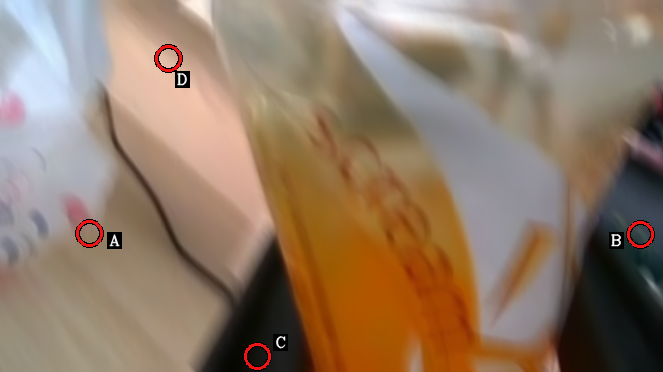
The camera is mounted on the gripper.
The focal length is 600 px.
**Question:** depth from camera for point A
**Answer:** Point A sits about 452 mm away.

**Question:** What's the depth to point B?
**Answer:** I'd estimate 1725 mm.

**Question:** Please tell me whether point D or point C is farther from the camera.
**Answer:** point D

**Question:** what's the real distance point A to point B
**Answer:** Approximately 1700 mm.

